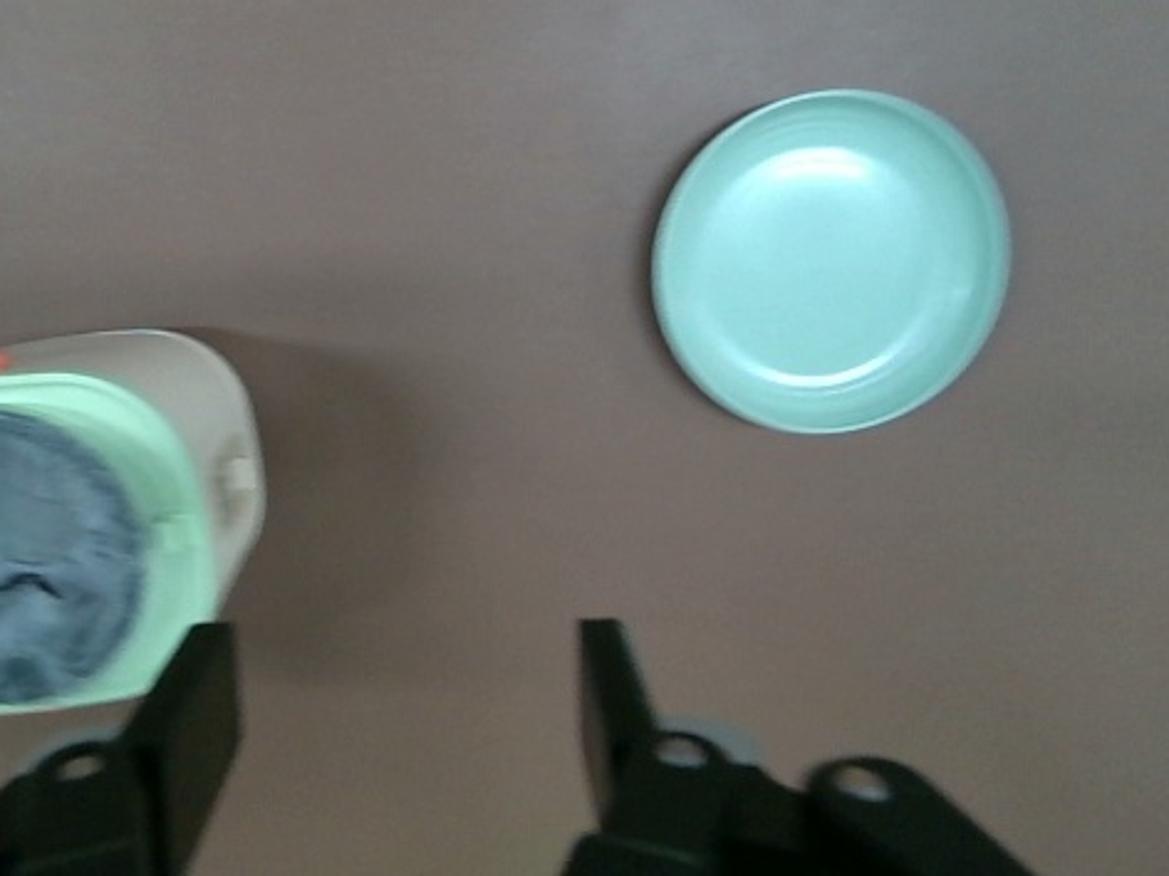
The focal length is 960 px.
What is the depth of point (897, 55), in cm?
54.7
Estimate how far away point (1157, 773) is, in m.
0.613
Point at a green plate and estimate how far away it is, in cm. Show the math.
Pixel: (828, 275)
Edges: (655, 261), (1006, 261)
Apparent size = 1006 - 655 = 351 px
Real size ≈ 20.0 cm
Distance = focal length · real size / apparent size = 960 · 20.0 / 351 = 54.7 cm
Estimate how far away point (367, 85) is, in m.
0.555
